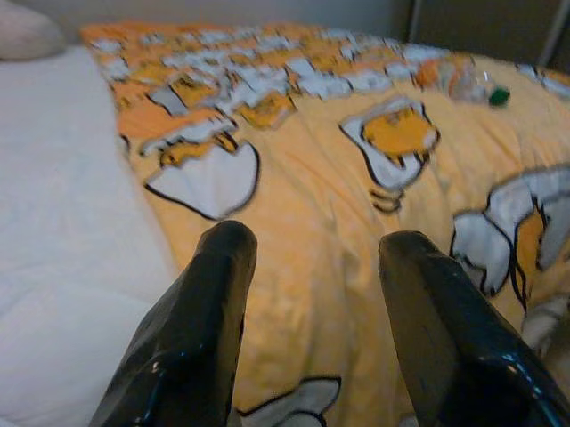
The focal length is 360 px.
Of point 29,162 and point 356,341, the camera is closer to point 356,341.
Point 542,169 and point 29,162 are 69.6 centimetres apart.
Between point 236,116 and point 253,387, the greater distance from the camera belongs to point 236,116.
